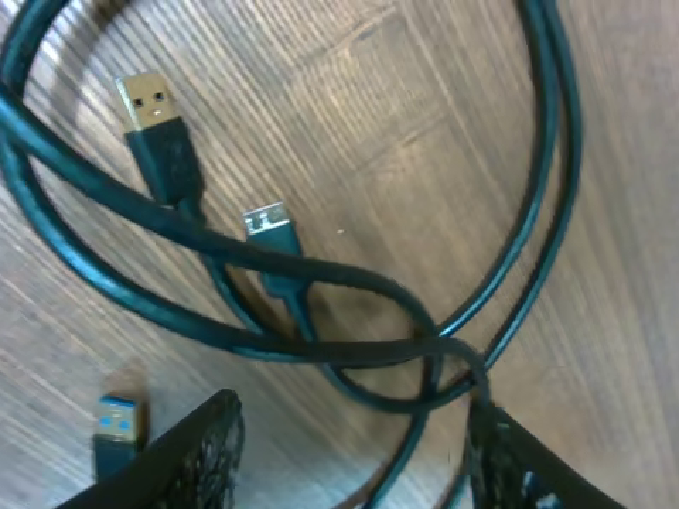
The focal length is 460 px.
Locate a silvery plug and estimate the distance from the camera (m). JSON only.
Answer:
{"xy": [270, 228], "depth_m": 0.138}

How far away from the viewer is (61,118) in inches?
4.62

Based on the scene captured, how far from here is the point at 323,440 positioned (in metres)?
0.18

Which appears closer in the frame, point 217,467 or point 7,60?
point 217,467

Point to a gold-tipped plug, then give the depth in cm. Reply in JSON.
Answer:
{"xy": [150, 116], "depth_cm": 12.4}

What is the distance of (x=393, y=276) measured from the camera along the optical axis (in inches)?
6.56

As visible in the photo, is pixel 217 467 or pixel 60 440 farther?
pixel 60 440

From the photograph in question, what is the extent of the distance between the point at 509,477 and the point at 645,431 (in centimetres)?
26.0

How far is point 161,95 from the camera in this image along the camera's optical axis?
0.12 meters

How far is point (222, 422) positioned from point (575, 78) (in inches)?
6.46

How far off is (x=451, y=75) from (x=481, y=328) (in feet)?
0.33

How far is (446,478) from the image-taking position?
208mm

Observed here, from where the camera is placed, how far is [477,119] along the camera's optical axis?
160 mm

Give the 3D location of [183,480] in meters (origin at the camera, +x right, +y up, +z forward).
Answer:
(-0.022, -0.033, 0.067)

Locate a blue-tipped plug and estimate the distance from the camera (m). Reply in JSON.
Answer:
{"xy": [116, 427], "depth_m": 0.144}

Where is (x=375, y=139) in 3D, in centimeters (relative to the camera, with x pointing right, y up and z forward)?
(1.2, 3.7, 14.9)

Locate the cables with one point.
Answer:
(430, 347)

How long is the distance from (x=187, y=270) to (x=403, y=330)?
0.08 metres

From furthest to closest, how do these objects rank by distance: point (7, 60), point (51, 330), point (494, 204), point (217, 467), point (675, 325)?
point (675, 325)
point (494, 204)
point (51, 330)
point (7, 60)
point (217, 467)

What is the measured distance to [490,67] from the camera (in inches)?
6.16

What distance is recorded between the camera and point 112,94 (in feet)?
0.39
